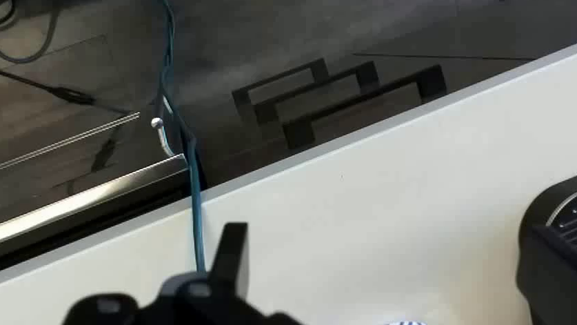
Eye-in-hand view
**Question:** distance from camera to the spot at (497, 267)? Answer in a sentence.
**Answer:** From the viewpoint of this photo, the spot at (497, 267) is 60.0 cm away.

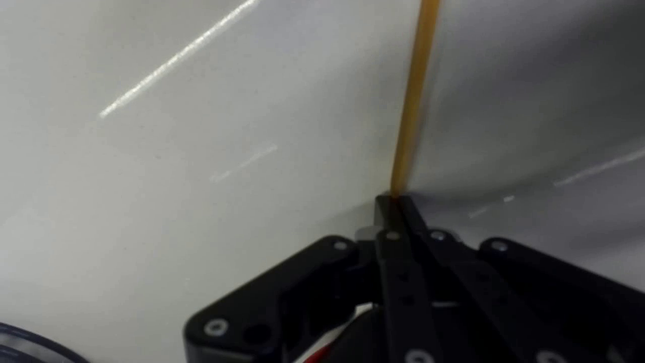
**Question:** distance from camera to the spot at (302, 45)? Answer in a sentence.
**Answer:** From the viewpoint of this photo, the spot at (302, 45) is 13.3 cm away.

